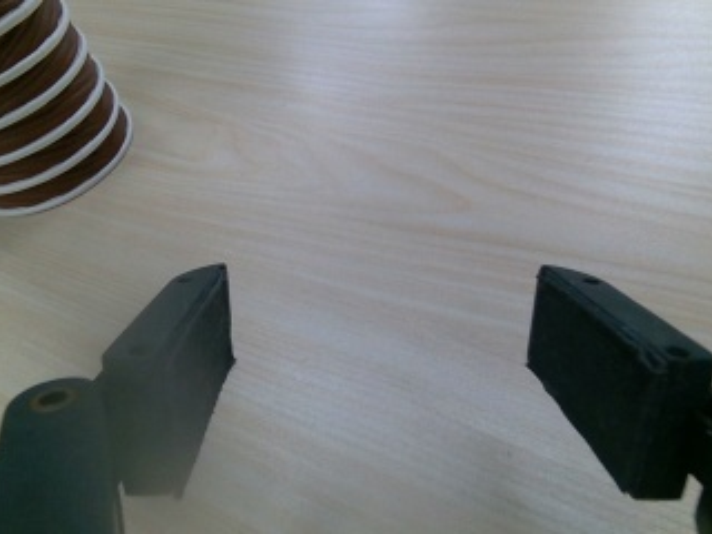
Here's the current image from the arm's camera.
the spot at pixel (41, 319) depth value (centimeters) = 18.2
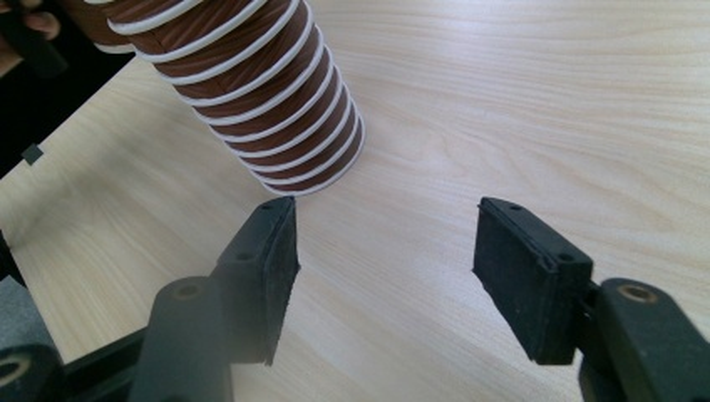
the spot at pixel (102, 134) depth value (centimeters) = 41.0
